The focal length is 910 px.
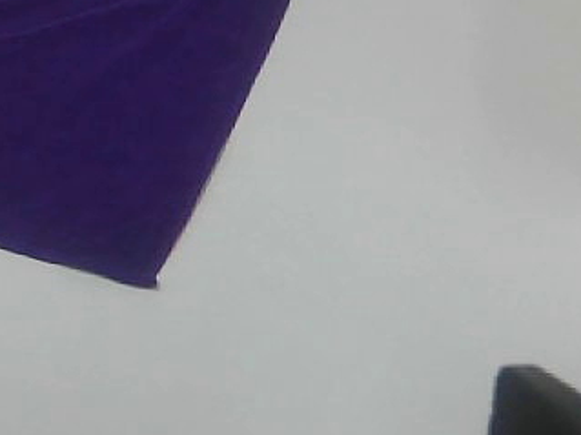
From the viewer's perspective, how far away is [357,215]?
46.6 centimetres

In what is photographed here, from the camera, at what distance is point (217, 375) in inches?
15.87

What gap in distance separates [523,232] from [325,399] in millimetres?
141

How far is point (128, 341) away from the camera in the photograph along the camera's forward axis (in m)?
0.410

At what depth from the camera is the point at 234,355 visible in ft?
1.343

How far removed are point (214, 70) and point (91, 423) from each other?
0.228 metres

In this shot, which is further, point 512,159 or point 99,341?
point 512,159

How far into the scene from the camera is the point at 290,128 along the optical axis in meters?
0.501

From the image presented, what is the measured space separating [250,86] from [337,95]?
0.050m

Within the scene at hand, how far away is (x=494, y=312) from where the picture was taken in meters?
0.437

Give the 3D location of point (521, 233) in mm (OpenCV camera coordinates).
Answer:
(114, 8, 467)

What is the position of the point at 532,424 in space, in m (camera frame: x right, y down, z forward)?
(0.028, 0.024, 0.110)

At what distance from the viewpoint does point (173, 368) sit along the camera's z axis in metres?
0.403

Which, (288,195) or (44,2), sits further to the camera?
(44,2)

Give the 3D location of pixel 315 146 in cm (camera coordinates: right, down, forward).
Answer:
(1.4, -3.8, 49.4)

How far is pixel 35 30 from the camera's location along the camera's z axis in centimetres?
53.3

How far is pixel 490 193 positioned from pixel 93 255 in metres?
0.205

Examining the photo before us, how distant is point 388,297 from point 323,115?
12.2cm

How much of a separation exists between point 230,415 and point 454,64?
0.260 m

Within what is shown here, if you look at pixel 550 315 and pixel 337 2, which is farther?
pixel 337 2

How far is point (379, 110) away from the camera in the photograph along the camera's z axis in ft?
1.689

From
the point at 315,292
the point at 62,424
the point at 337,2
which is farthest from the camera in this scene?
the point at 337,2

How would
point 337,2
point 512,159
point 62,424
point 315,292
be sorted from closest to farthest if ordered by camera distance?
point 62,424 < point 315,292 < point 512,159 < point 337,2
